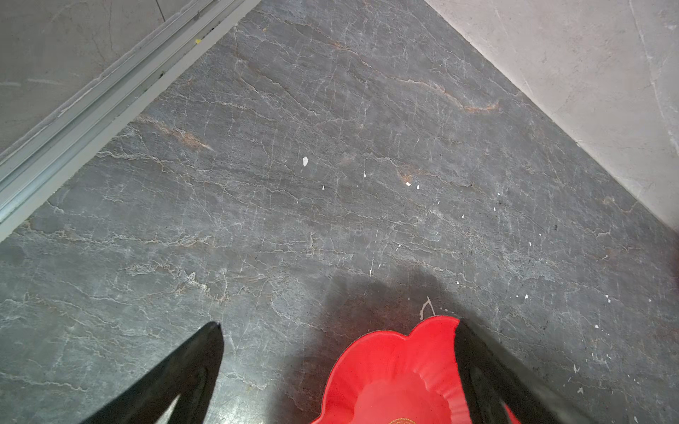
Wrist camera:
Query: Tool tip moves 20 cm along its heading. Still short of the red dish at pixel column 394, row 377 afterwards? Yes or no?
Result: no
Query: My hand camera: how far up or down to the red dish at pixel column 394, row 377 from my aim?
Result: 16.2 cm down
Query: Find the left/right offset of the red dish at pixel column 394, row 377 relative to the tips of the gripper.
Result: 5.7 cm right
